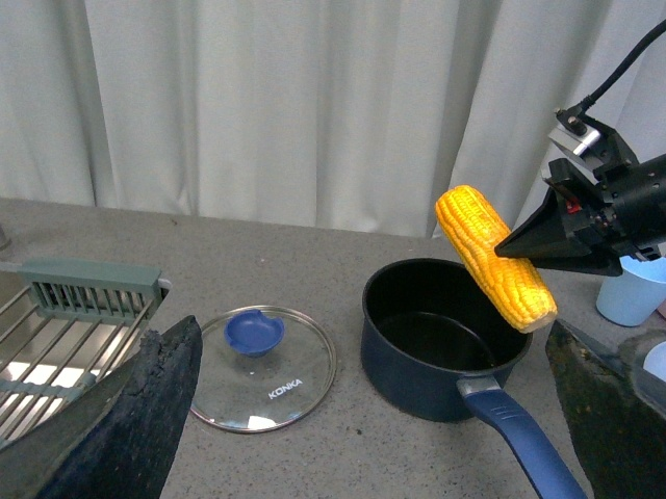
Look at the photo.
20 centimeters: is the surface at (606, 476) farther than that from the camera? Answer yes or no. No
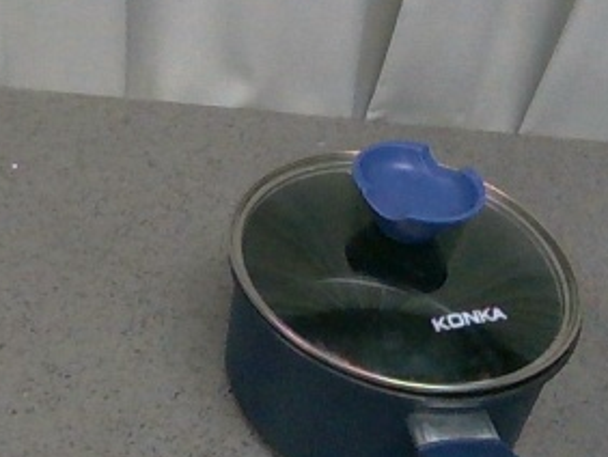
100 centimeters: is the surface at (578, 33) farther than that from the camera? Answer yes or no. No
